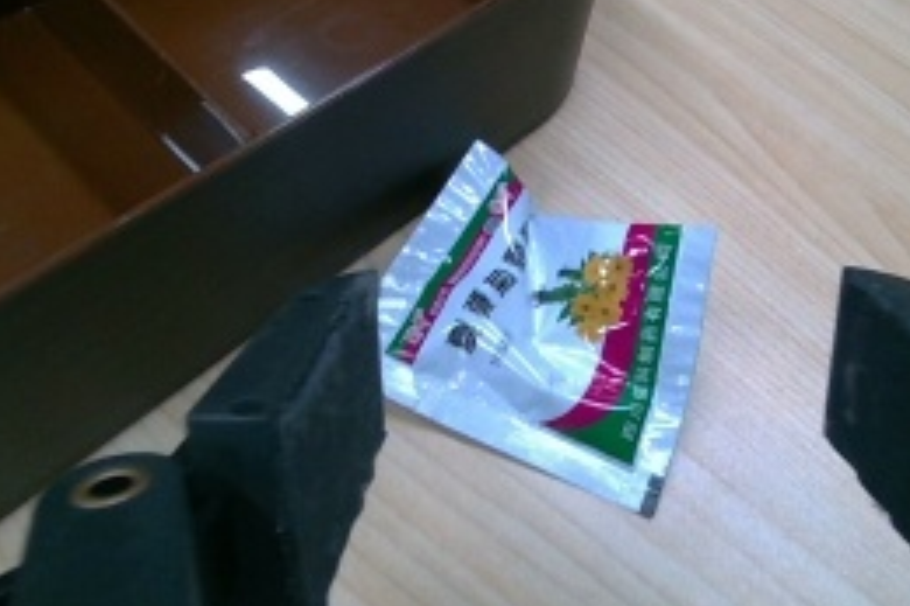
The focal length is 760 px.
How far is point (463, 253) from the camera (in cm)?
19.2
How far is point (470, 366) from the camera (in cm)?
18.1
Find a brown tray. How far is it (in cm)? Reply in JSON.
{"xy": [71, 176], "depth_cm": 19.3}
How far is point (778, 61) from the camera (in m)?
0.261
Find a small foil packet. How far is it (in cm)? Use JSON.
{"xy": [540, 310], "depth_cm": 19.5}
